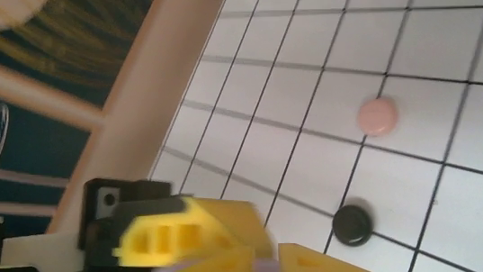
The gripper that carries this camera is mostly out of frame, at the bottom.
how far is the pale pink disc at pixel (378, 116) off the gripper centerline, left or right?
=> For the pale pink disc at pixel (378, 116): 14.5 centimeters right.
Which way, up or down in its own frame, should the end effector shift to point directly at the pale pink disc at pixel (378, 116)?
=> In the gripper's own frame, pointing straight at the pale pink disc at pixel (378, 116) requires the gripper to move down.
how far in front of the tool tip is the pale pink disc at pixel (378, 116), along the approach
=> 33.6 centimeters forward.
